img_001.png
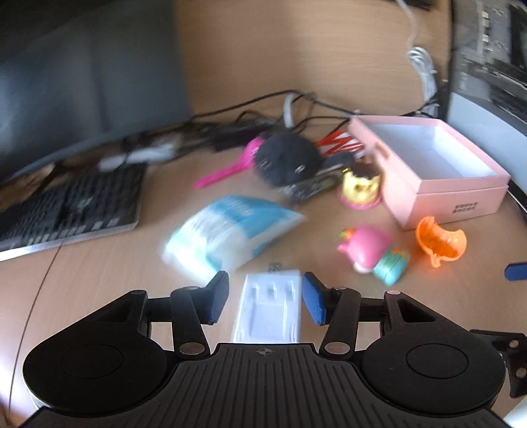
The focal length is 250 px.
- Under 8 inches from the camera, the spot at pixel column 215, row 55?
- No
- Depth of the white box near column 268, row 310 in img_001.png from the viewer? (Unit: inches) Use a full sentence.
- The estimated depth of the white box near column 268, row 310 in img_001.png from the camera is 7.2 inches.
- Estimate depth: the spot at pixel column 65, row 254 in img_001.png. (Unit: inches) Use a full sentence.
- Measured from the camera, the spot at pixel column 65, row 254 in img_001.png is 10.6 inches away.
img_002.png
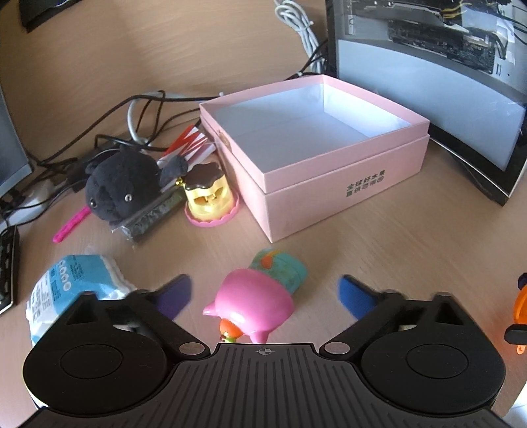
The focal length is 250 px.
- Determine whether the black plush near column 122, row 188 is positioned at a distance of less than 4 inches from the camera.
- No
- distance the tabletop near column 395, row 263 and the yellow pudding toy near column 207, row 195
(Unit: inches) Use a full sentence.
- The yellow pudding toy near column 207, row 195 lies at a distance from the tabletop near column 395, row 263 of about 6.6 inches.
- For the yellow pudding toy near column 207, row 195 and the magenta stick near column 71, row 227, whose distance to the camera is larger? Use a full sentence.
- Of the two, the yellow pudding toy near column 207, row 195 and the magenta stick near column 71, row 227, the farther is the magenta stick.
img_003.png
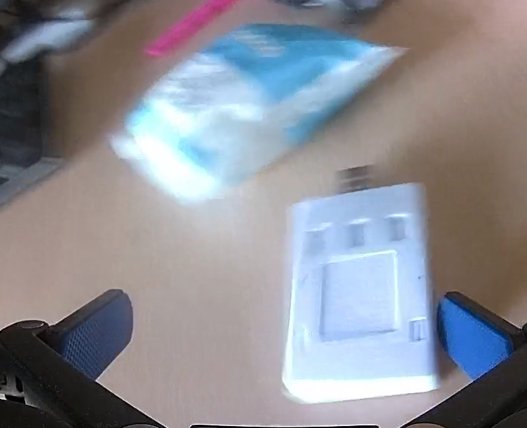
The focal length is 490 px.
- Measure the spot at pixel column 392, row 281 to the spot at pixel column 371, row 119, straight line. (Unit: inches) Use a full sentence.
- distance from the spot at pixel column 392, row 281 to the spot at pixel column 371, row 119 is roughly 3.9 inches
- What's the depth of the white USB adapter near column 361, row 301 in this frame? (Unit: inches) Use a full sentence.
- Seen from the camera, the white USB adapter near column 361, row 301 lies at a depth of 6.2 inches.
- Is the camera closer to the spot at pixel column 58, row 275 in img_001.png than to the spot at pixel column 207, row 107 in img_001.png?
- Yes
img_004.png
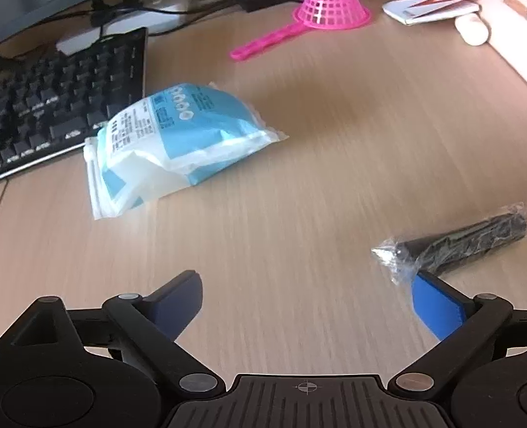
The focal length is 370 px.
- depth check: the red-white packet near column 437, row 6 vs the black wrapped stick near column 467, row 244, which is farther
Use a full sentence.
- Measured from the camera, the farther of the red-white packet near column 437, row 6 and the black wrapped stick near column 467, row 244 is the red-white packet.
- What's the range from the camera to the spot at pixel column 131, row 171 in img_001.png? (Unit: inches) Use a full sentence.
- The distance from the camera to the spot at pixel column 131, row 171 in img_001.png is 13.2 inches.
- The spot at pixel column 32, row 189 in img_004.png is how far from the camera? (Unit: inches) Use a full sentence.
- The estimated depth of the spot at pixel column 32, row 189 in img_004.png from the camera is 10.8 inches.
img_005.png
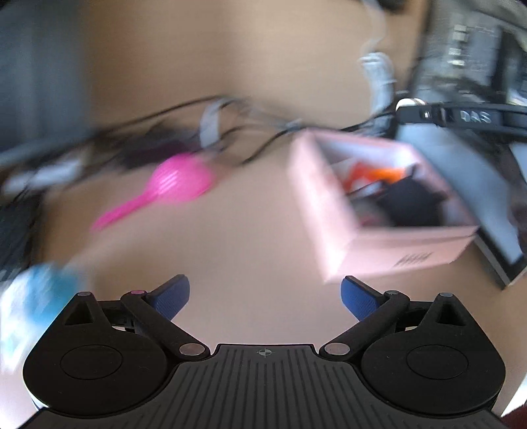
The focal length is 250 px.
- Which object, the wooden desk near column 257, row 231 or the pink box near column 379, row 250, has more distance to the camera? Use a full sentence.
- Out of the wooden desk near column 257, row 231 and the pink box near column 379, row 250, the one further from the camera is the wooden desk.
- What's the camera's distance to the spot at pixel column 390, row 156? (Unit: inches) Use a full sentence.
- The estimated depth of the spot at pixel column 390, row 156 from the camera is 14.5 inches.
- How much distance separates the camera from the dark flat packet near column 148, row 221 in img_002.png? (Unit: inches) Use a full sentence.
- The depth at the dark flat packet near column 148, row 221 in img_002.png is 8.6 inches.
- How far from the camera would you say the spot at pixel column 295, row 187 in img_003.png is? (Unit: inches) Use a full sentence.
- The distance from the camera to the spot at pixel column 295, row 187 in img_003.png is 8.7 inches.
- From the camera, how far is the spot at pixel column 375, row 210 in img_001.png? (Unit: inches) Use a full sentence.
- The spot at pixel column 375, row 210 in img_001.png appears at a camera distance of 11.2 inches.
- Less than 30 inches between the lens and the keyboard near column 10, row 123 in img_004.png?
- Yes
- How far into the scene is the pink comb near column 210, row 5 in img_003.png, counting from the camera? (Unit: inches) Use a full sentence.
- The camera sees the pink comb near column 210, row 5 in img_003.png at a depth of 13.8 inches.
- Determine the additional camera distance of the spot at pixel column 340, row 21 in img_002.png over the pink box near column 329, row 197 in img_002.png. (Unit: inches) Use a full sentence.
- The depth gap between the pink box near column 329, row 197 in img_002.png and the farther spot at pixel column 340, row 21 in img_002.png is 4.0 inches.
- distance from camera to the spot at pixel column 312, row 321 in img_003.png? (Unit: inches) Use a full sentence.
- From the lens, the spot at pixel column 312, row 321 in img_003.png is about 6.2 inches away.
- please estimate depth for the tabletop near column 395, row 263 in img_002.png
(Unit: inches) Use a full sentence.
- The tabletop near column 395, row 263 in img_002.png is at a depth of 6.9 inches.
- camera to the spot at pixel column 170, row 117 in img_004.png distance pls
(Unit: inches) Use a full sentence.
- The z-distance from the camera to the spot at pixel column 170, row 117 in img_004.png is 8.5 inches.
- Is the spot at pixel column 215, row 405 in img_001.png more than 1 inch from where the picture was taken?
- Yes
